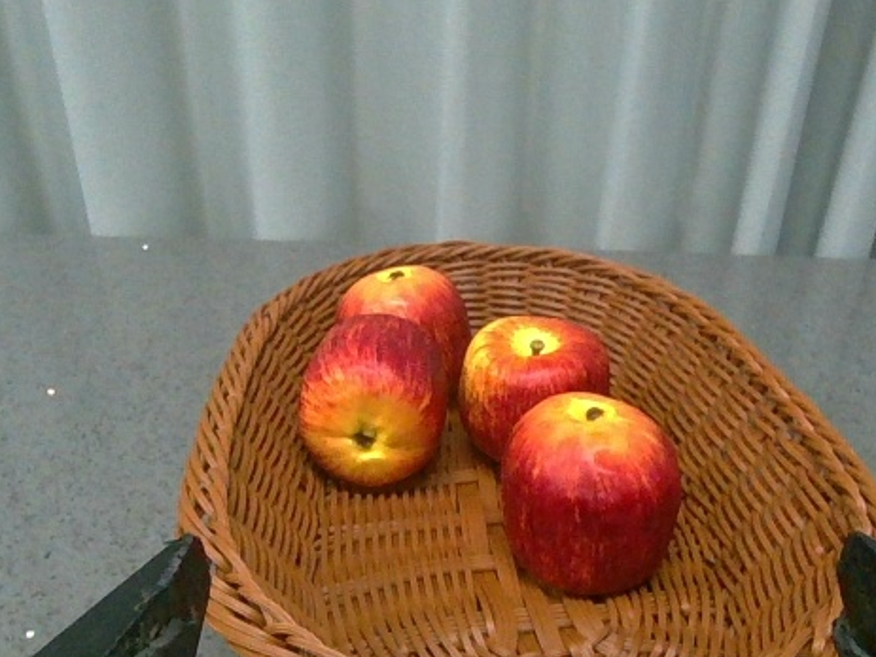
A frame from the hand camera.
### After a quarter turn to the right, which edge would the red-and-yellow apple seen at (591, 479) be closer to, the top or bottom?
Bottom

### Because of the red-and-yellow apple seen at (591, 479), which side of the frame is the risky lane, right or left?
Right

